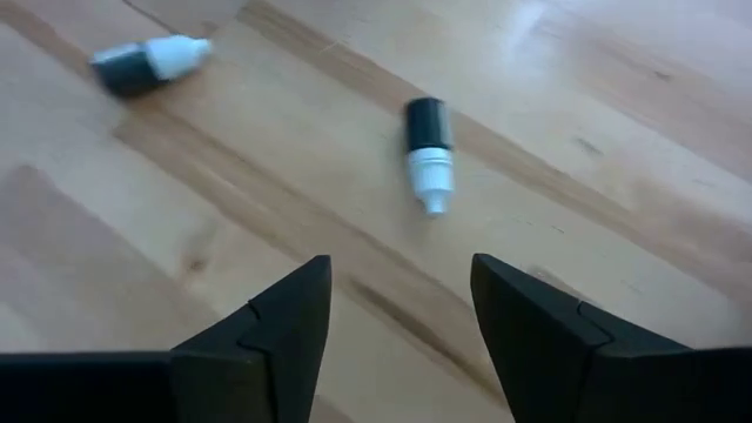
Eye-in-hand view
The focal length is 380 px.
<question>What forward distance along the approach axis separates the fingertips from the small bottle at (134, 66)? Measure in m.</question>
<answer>around 0.08 m</answer>
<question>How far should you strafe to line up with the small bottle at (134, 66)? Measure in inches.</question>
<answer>4 in to the left</answer>
